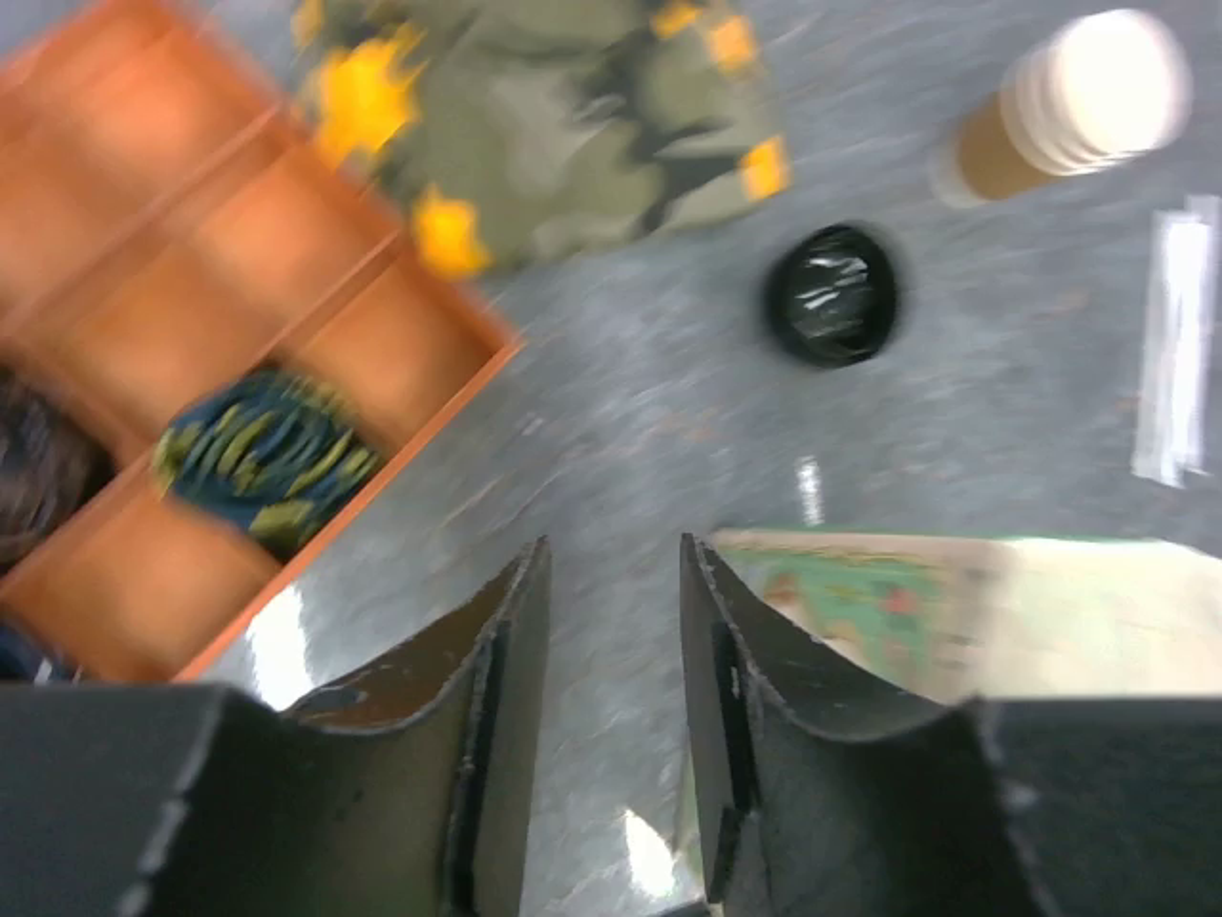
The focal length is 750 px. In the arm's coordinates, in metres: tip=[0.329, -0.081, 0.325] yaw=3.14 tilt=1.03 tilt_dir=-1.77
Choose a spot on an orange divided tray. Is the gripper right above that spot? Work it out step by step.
Orange divided tray: at (184, 249)
Spot straight below the gripper: (460, 556)
Gap right in the image ≈ -0.153 m
Gap up in the image ≈ 0.165 m
Image right, in the arm's axes = (cos(yaw), sin(yaw)) = (cos(3.14), sin(3.14)) = (-1.000, 0.002)
Image up, in the arm's axes = (-sin(yaw), cos(yaw)) = (-0.002, -1.000)
Move = gap right × image right + gap up × image up = -0.153 × (-1.000, 0.002) + 0.165 × (-0.002, -1.000) = (0.153, -0.165) m
Target = tip + move = (0.329, -0.081) + (0.153, -0.165) = (0.482, -0.246) m
Distance to move = √(0.153² + (-0.165)²) = 0.225 m
Lined up (within 0.02 m)? 0.225 ≥ 0.02, so no
